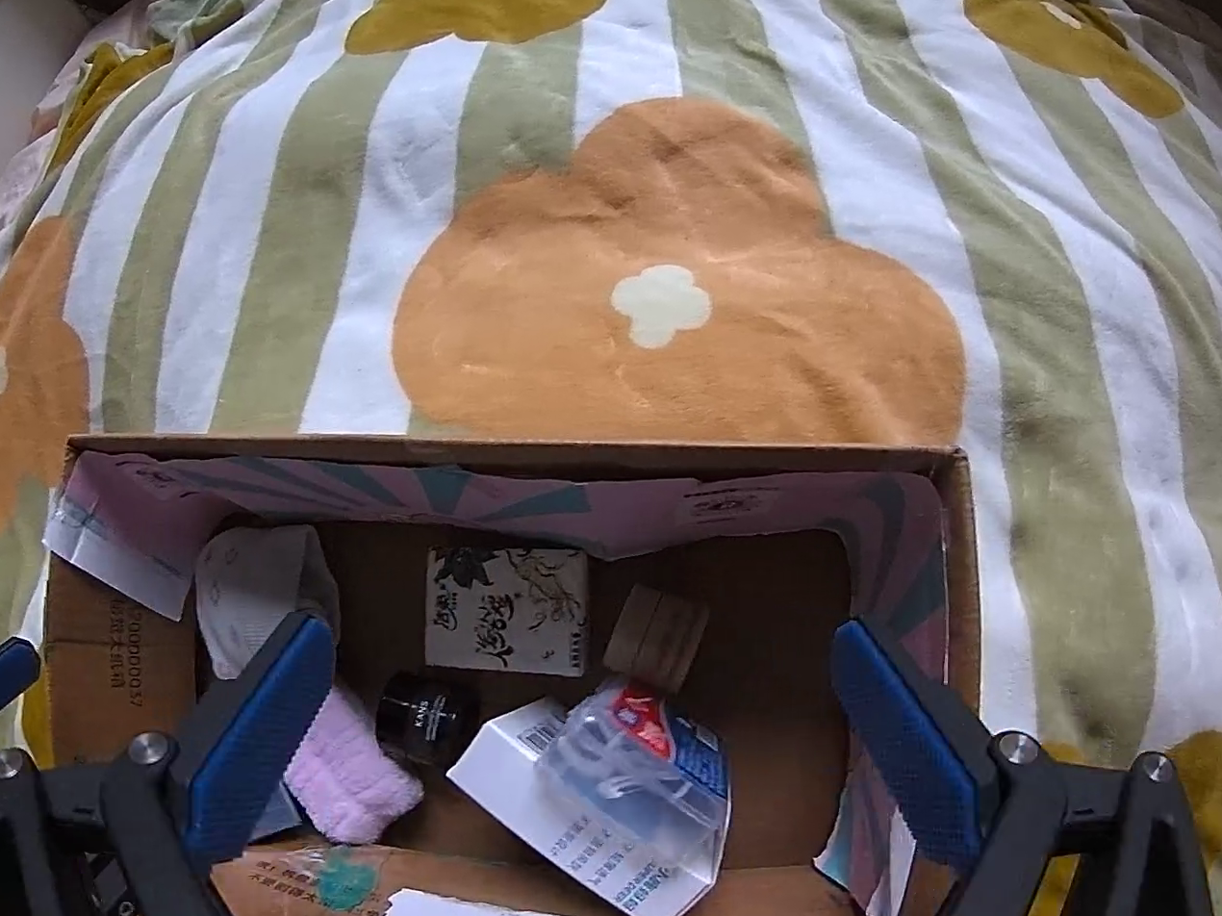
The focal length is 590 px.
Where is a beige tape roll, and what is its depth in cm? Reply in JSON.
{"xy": [658, 631], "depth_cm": 18.8}
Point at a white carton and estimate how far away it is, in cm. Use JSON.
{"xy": [606, 840], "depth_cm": 14.5}
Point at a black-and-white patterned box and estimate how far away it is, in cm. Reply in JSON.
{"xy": [508, 611], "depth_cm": 20.3}
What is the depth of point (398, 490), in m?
0.18
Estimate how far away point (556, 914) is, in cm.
15.6
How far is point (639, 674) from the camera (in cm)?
18.3
